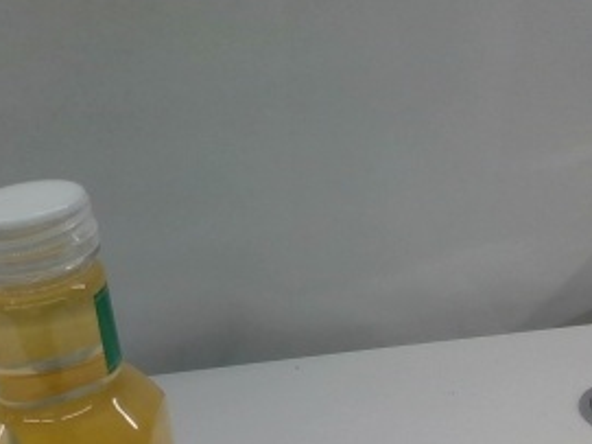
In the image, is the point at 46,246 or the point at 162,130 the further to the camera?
the point at 162,130

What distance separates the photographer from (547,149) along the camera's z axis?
629mm

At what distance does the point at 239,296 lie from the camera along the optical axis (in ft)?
2.056

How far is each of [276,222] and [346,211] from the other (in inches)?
1.73

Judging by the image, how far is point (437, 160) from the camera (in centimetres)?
61.8

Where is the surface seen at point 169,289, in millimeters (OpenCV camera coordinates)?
(-80, 43, 618)

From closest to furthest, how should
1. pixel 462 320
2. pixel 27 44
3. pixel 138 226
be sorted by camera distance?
pixel 27 44 → pixel 138 226 → pixel 462 320

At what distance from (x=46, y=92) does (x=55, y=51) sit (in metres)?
0.025

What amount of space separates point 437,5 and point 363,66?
0.177 ft

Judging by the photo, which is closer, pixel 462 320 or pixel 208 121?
pixel 208 121

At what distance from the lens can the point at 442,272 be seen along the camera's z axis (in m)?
0.644

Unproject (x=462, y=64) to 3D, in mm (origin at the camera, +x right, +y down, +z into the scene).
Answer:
(97, -93, 600)

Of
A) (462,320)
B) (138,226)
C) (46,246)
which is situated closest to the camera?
(46,246)

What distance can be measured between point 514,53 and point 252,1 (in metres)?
0.160

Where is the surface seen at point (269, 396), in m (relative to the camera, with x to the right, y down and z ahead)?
(-0.015, 0.101, 0.573)

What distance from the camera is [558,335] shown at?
618 millimetres

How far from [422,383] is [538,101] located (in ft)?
0.608

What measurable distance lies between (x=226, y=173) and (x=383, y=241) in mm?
110

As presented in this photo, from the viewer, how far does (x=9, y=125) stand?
0.567 metres

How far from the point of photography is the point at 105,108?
572 mm

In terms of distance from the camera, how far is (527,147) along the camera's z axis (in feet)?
2.054

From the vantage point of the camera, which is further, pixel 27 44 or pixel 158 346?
pixel 158 346

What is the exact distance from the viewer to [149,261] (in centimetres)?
61.0
